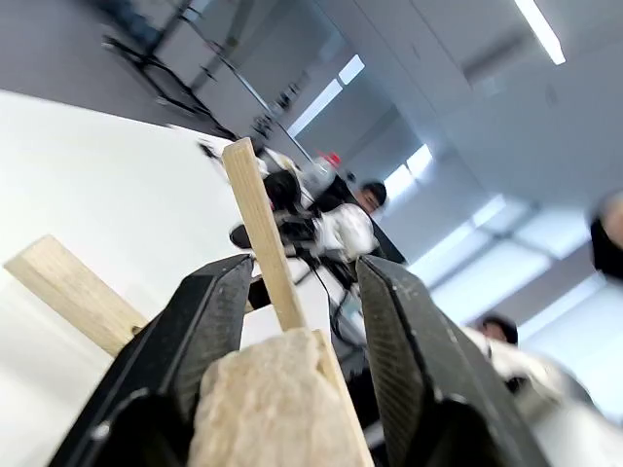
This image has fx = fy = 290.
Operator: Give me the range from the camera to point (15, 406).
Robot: 202 millimetres
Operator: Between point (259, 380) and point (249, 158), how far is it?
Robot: 95 millimetres
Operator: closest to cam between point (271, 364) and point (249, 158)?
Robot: point (271, 364)
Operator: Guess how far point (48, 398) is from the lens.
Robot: 220 millimetres
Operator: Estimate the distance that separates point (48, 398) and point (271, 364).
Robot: 261 millimetres
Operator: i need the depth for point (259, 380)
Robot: 63 millimetres
